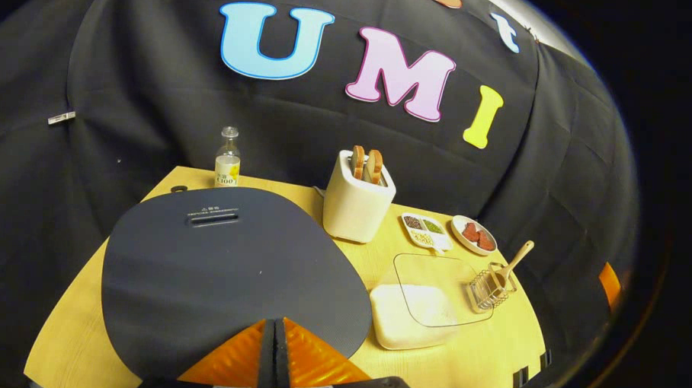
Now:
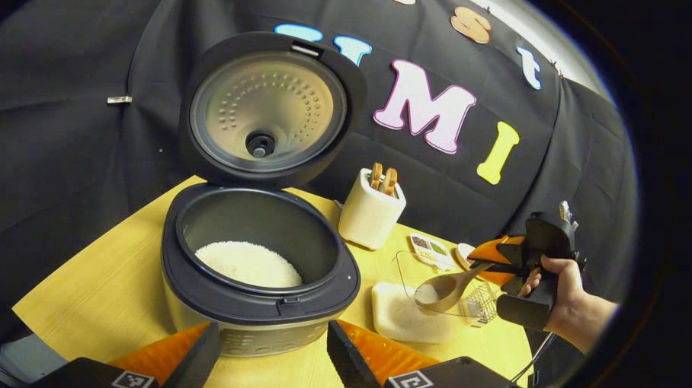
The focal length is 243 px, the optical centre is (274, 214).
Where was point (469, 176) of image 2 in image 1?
[455, 142]
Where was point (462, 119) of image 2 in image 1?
[443, 86]
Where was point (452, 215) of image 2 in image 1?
[442, 185]
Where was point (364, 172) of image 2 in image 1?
[344, 155]
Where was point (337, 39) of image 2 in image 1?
[293, 12]
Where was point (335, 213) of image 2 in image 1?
[317, 204]
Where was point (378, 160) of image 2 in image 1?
[357, 140]
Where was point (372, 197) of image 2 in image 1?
[357, 189]
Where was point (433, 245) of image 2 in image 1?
[426, 223]
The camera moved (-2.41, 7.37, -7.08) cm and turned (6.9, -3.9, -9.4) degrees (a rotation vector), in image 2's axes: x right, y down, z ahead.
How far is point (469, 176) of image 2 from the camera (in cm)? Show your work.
Match in image 1: (455, 142)
Lens distortion: too large to triangulate
Depth ≈ 72.1 cm
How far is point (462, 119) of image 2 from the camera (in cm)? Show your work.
Match in image 1: (443, 86)
Lens distortion: too large to triangulate
Depth ≈ 62.5 cm
